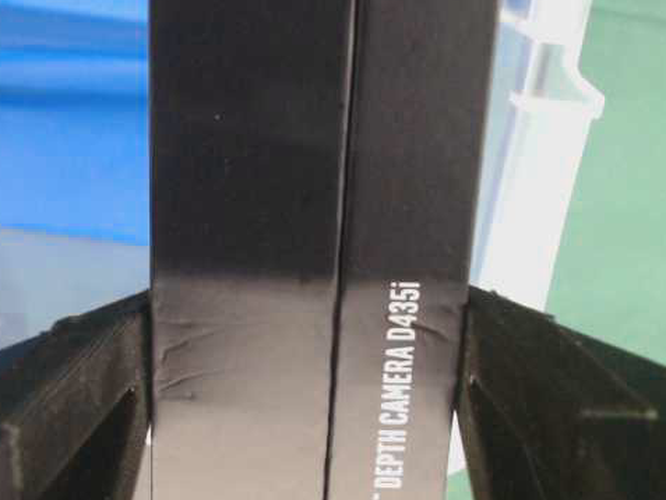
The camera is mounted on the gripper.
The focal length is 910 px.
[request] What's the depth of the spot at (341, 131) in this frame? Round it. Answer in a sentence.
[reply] The camera is 13cm from the spot at (341, 131).
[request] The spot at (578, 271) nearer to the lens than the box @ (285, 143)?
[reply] no
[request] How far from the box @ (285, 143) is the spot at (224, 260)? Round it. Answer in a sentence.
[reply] I'd say 2cm.
